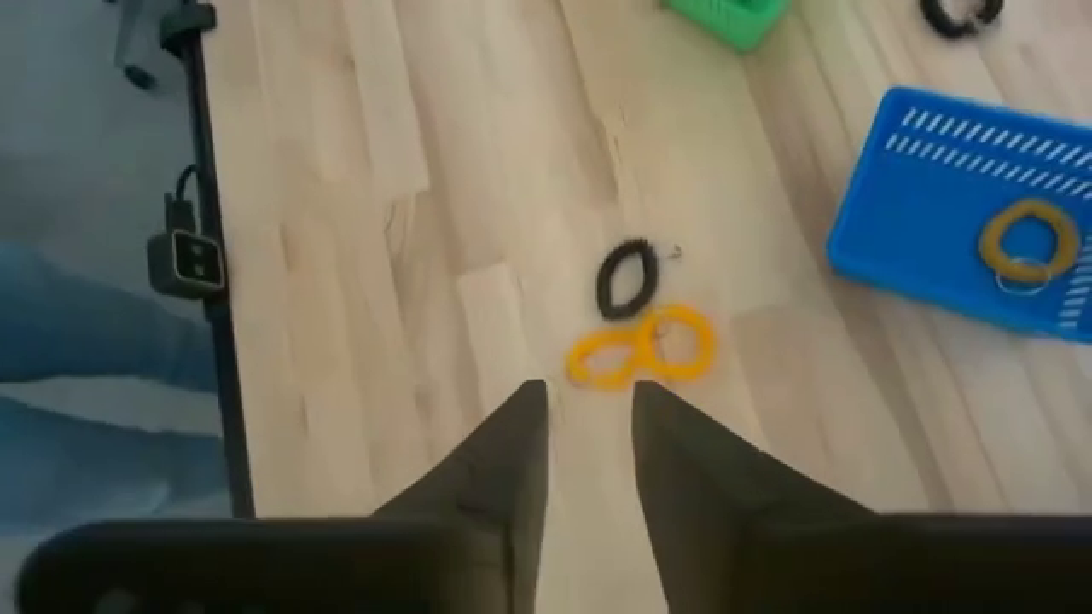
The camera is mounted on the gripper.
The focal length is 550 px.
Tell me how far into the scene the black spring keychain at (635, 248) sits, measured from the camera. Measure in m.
0.394m
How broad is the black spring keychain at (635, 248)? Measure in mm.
43mm
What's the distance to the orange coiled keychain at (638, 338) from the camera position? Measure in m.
0.387m
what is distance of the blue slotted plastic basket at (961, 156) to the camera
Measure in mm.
343mm
